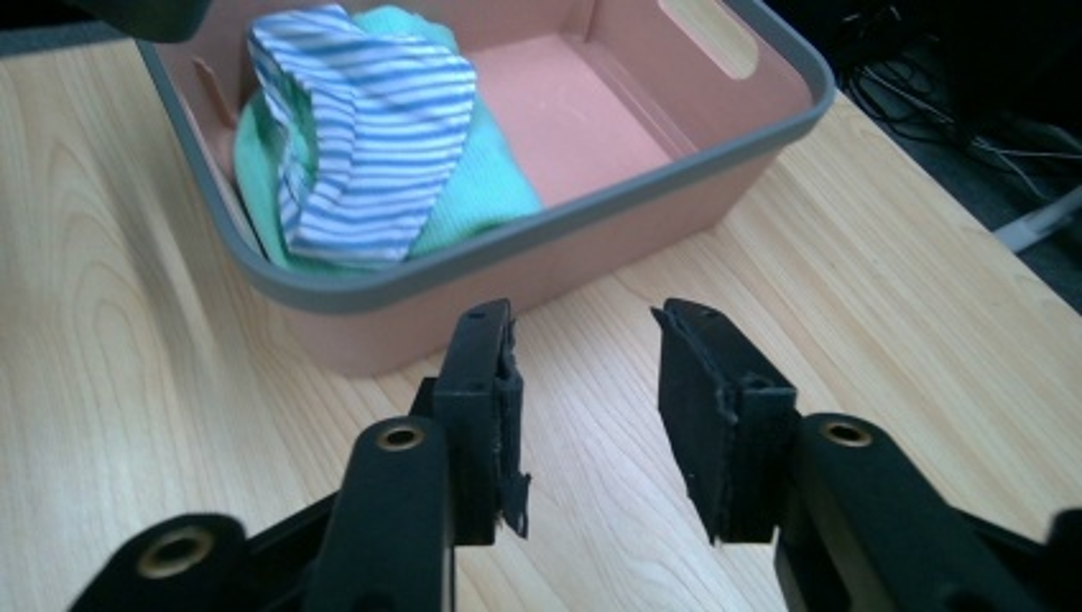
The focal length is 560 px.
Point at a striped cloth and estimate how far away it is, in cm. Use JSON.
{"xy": [371, 95], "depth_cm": 27.7}
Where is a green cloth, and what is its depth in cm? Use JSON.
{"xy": [491, 197], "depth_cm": 26.3}
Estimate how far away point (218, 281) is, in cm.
25.2
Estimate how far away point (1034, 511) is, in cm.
26.6
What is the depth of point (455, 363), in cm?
8.2
